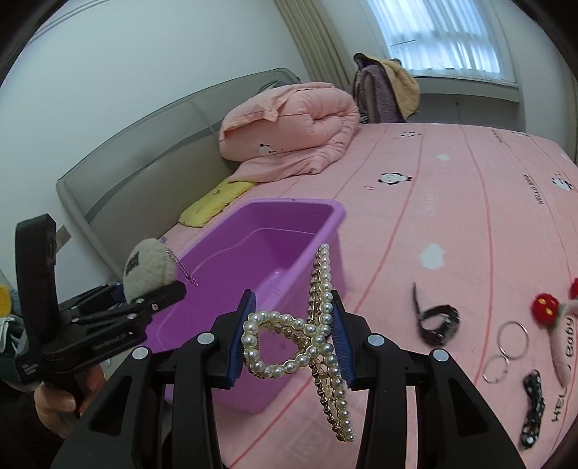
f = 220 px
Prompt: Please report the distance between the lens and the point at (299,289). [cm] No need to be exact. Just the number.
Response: 27

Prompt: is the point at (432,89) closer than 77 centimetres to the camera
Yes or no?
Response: no

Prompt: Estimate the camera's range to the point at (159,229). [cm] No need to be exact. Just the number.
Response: 104

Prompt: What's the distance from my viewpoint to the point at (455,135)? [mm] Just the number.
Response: 840

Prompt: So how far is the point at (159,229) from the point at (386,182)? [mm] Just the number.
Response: 1095

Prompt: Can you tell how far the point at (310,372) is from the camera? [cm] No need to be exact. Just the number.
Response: 32

